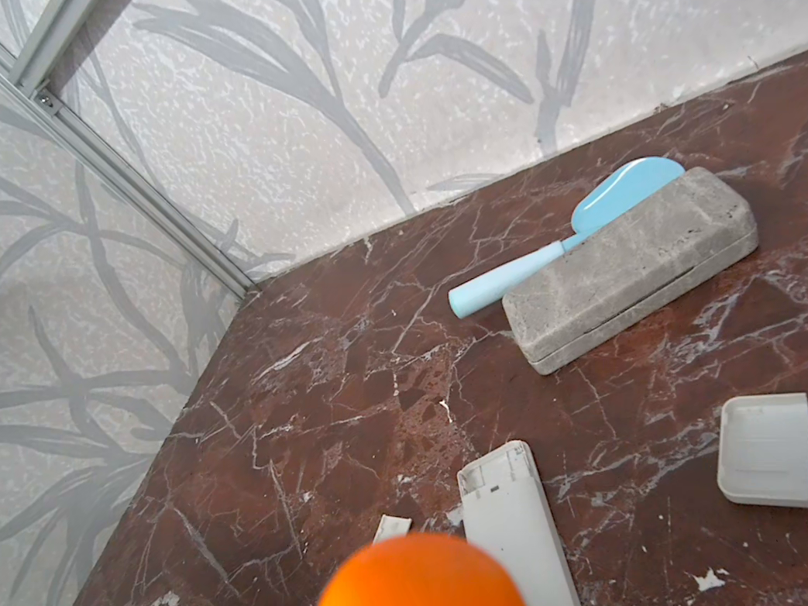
> Which side of the image centre has room free of the grey case near (685, 233), right or left?
left
> If a pan meant to centre the grey case near (685, 233) went the right way but far too far, which edge of the view would the grey case near (685, 233) drift toward, left or right?
left
